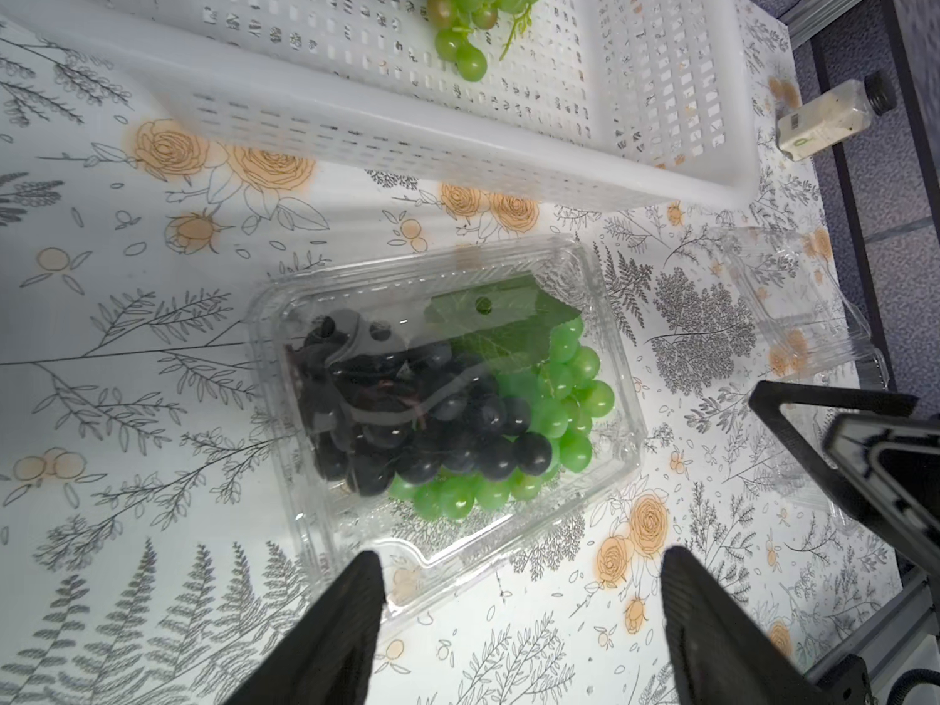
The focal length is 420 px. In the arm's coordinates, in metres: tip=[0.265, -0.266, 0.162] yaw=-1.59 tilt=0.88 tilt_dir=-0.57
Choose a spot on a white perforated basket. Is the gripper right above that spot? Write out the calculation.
White perforated basket: at (608, 118)
Where the gripper would land: (364, 497)
Gap right in the image: about 0.164 m
Gap up in the image: about 0.260 m
Image right, in the arm's axes = (cos(yaw), sin(yaw)) = (cos(-1.59), sin(-1.59)) = (-0.019, -1.000)
Image up, in the arm's axes = (-sin(yaw), cos(yaw)) = (1.000, -0.019)
Move = gap right * image right + gap up * image up = 0.164 * (-0.019, -1.000) + 0.260 * (1.000, -0.019) = (0.257, -0.169) m
New position = tip + move = (0.265, -0.266) + (0.257, -0.169) = (0.522, -0.435) m
Distance to move = sqrt(0.257^2 + (-0.169)^2) = 0.308 m
Lined up (within 0.02 m)? 0.308 >= 0.02, so no
